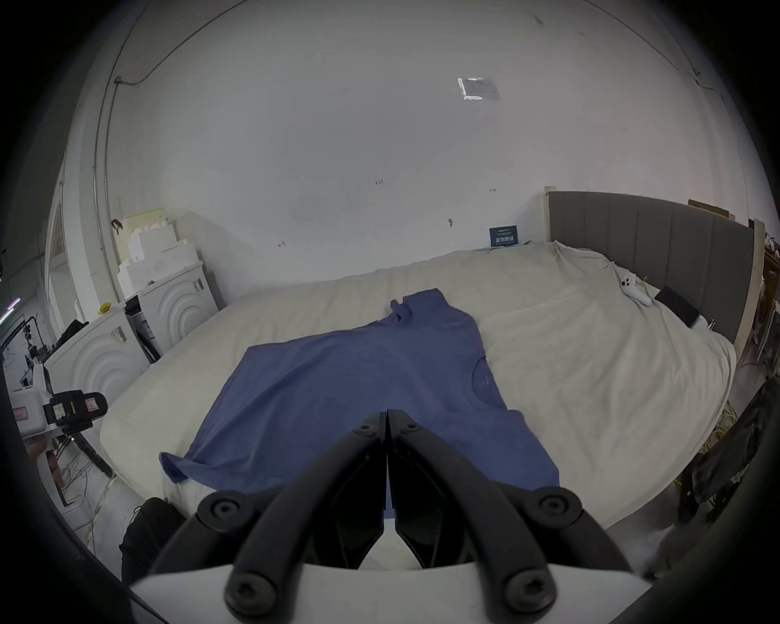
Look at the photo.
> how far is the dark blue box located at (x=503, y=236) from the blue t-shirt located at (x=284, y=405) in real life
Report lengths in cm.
132.9 cm
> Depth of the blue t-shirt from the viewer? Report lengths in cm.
40.1 cm
